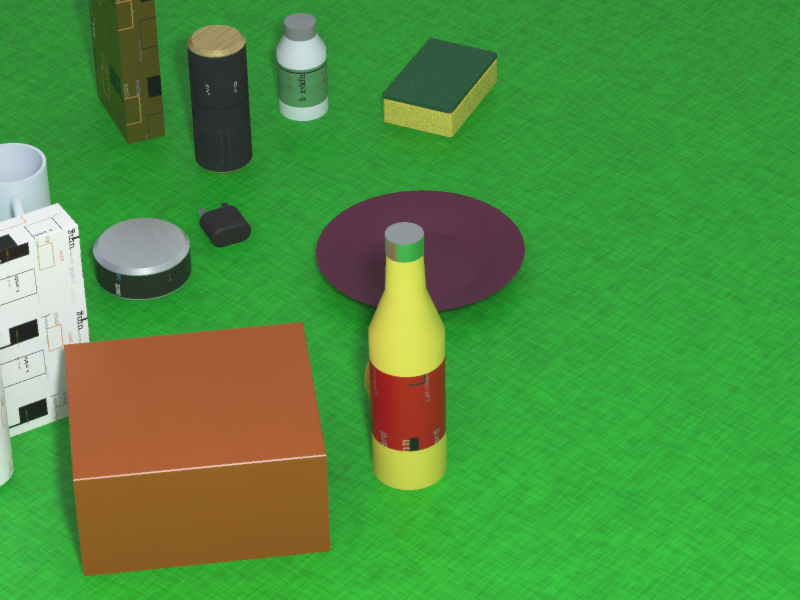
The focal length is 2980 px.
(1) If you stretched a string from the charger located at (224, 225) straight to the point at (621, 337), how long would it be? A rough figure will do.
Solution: 0.4 meters
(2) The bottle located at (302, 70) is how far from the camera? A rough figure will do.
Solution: 2.8 meters
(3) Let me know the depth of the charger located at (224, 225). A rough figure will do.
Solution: 2.7 meters
